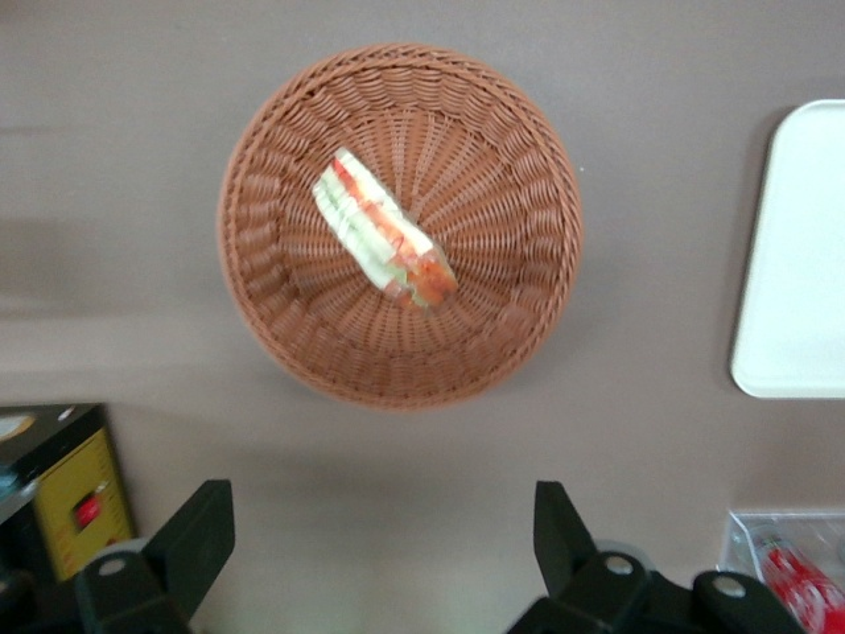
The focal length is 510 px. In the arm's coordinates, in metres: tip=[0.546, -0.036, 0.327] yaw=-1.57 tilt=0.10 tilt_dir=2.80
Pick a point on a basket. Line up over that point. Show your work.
Basket: at (450, 135)
Where the gripper would land: (422, 290)
Offset right in the image ≈ 0.026 m
Offset up in the image ≈ 0.135 m
Image right, in the arm's axes = (cos(yaw), sin(yaw)) = (cos(-1.57), sin(-1.57)) = (0.001, -1.000)
Image up, in the arm's axes = (-sin(yaw), cos(yaw)) = (1.000, 0.001)
Move = offset right × image right + offset up × image up = 0.026 × (0.001, -1.000) + 0.135 × (1.000, 0.001) = (0.135, -0.026) m
Goal = tip + move = (0.546, -0.036) + (0.135, -0.026) = (0.681, -0.062) m
Distance to move = √(0.135² + (-0.026)²) = 0.137 m
Already lined up (within 0.02 m)? 0.137 ≥ 0.02, so no
